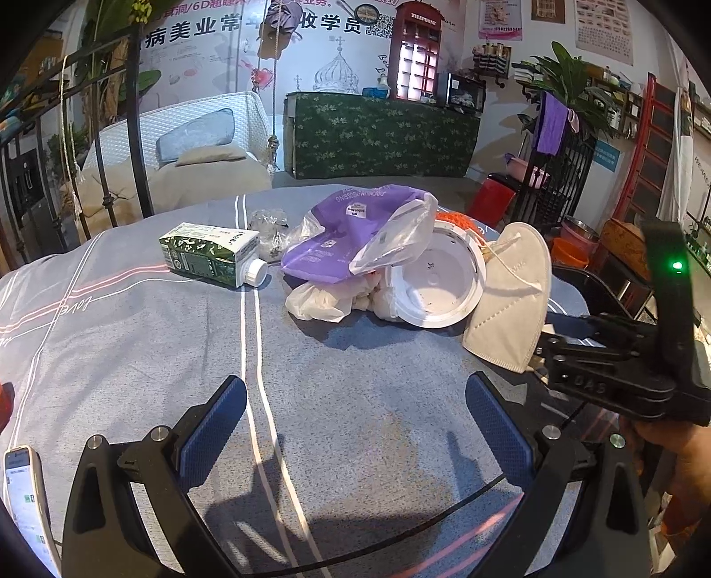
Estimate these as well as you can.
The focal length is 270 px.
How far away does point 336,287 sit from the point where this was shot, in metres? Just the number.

0.191

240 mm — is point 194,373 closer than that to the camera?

Yes

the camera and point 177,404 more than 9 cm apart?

Yes

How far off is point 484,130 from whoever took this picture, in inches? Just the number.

90.0

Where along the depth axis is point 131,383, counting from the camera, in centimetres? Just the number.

15.4

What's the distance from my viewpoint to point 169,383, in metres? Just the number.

0.164

